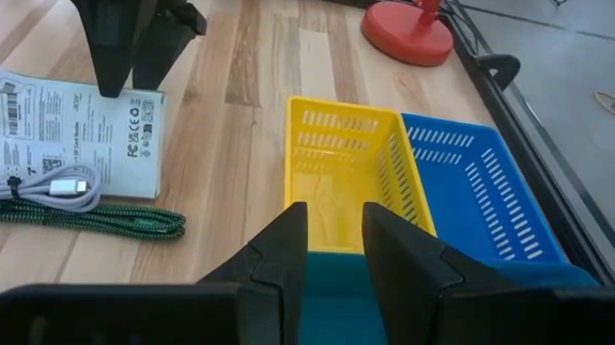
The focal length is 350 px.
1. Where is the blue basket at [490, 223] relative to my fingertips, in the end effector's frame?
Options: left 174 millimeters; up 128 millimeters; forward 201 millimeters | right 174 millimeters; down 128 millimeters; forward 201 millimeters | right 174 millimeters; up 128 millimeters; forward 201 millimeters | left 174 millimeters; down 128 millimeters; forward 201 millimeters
right 174 millimeters; down 128 millimeters; forward 201 millimeters
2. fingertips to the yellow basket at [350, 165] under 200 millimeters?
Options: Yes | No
No
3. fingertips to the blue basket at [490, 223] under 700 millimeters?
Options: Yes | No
Yes
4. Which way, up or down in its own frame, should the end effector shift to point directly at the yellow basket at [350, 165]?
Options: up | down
down
